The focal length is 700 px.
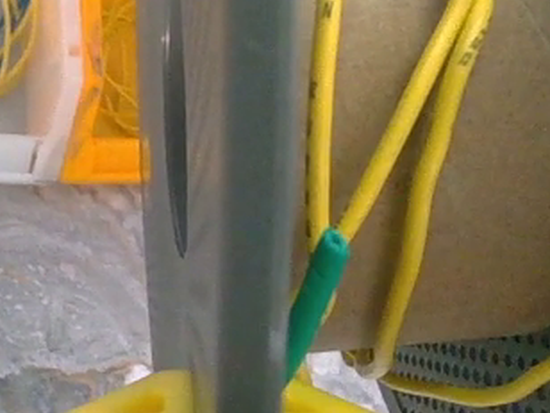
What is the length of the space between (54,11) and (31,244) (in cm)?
13.1

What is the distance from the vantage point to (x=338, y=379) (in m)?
0.48

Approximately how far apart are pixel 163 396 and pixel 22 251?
1.070 feet

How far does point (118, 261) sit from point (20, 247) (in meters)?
0.06

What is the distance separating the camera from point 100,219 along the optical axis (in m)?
0.41

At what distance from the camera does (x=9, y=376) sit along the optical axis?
0.37 m

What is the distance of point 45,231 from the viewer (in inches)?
15.48

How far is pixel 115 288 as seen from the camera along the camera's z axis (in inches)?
16.13

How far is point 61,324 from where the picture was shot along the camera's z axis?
38.8 centimetres

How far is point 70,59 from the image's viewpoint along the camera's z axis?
0.34 metres

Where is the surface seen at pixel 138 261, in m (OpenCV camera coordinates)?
(-0.083, 0.033, 0.421)

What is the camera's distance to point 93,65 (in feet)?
1.12

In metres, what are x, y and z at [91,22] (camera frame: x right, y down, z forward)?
(-0.094, -0.094, 0.346)

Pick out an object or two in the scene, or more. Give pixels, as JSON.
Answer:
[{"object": "spool", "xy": [511, 217]}]
